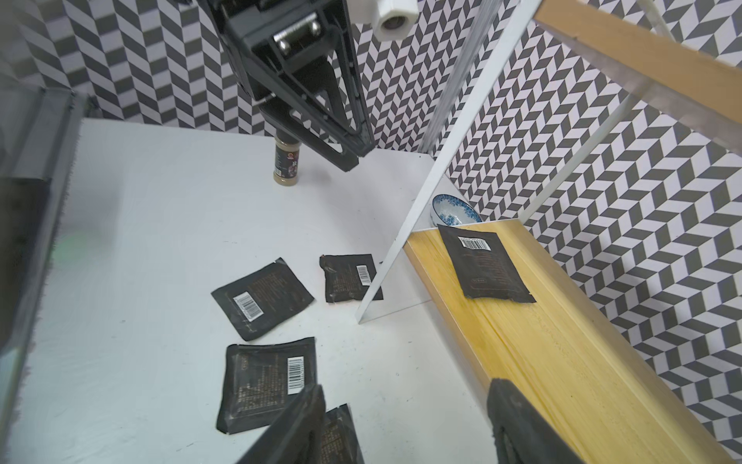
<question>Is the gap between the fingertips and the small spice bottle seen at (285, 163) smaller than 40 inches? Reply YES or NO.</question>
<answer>YES</answer>
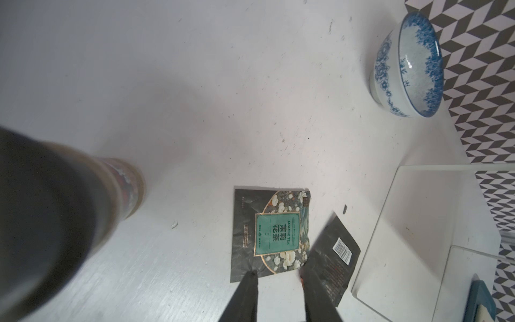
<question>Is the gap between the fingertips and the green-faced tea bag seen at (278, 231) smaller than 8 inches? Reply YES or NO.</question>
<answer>YES</answer>
